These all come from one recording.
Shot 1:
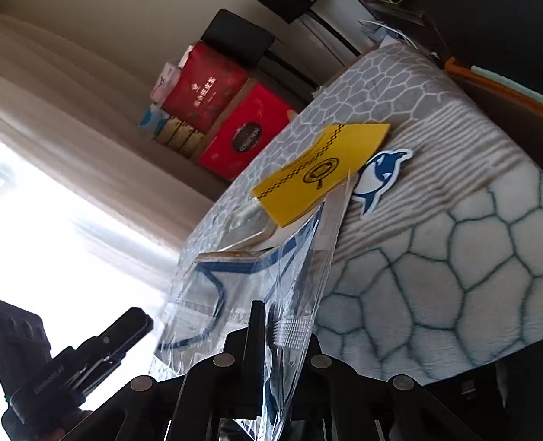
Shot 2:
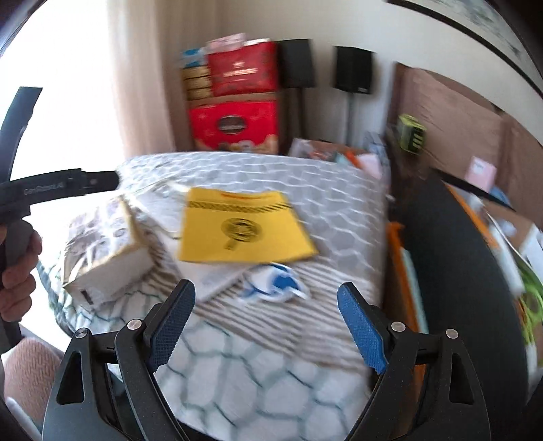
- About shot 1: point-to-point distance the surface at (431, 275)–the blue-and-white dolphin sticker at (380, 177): 8.6 centimetres
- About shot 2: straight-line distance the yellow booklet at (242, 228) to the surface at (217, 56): 79.1 centimetres
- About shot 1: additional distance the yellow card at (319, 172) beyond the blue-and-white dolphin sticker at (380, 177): 5.8 centimetres
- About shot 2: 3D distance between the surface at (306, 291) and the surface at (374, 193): 20.8 centimetres
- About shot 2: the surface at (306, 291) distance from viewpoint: 16.6 centimetres
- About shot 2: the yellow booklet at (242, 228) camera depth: 21.6 centimetres
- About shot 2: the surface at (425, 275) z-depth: 19.1 centimetres
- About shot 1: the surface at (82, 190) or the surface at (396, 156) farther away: the surface at (82, 190)
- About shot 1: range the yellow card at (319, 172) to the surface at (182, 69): 77.2 centimetres
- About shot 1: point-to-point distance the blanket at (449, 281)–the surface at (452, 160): 7.2 centimetres
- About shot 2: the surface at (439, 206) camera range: 18.3 centimetres
